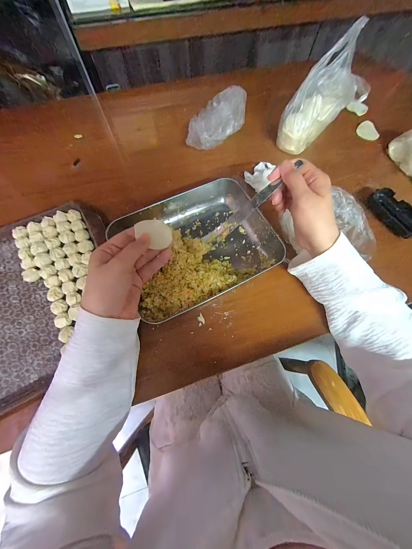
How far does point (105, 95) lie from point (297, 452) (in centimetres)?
98.7

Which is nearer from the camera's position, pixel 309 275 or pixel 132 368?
pixel 132 368

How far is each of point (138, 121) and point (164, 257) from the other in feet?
2.379

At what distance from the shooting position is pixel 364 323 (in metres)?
0.295

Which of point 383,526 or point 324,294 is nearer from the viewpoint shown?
point 383,526

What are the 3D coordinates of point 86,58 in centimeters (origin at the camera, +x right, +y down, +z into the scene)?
(-33.5, -60.5, 57.4)

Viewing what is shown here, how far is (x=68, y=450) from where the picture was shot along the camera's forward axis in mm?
222

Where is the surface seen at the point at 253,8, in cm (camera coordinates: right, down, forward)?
(14.3, -80.0, 61.6)

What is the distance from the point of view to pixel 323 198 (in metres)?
0.255

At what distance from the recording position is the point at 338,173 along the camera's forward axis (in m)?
0.475

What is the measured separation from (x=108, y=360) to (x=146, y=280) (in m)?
0.118

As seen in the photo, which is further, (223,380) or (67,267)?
(223,380)

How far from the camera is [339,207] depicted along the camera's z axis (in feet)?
1.293

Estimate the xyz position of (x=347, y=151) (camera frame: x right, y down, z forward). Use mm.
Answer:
(335, -291, 485)

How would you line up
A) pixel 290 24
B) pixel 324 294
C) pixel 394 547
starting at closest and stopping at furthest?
1. pixel 394 547
2. pixel 324 294
3. pixel 290 24

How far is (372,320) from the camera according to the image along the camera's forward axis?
11.39 inches

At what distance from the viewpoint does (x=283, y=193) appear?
0.970 ft

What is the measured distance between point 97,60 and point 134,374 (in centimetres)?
84.5

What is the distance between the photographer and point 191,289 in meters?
0.306

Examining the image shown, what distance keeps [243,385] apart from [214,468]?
0.230m

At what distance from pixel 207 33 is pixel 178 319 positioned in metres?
0.889

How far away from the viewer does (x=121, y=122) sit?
2.343 feet

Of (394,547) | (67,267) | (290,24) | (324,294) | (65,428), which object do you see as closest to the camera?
(394,547)
